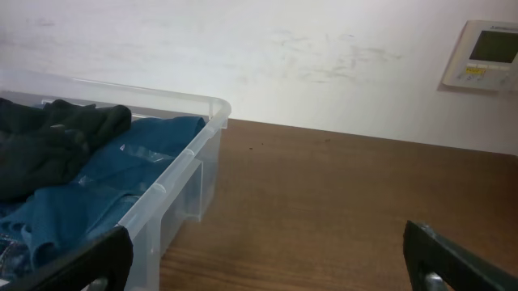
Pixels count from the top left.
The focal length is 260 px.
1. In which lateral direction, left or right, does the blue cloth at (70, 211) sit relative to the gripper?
Left
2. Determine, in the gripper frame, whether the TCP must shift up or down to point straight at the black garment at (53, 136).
Down
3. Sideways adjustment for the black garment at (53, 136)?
Left: 0.195 meters
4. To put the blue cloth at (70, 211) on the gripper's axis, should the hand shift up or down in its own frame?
Down
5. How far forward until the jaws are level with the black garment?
0.155 meters
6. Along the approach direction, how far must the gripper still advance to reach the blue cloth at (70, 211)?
0.091 meters
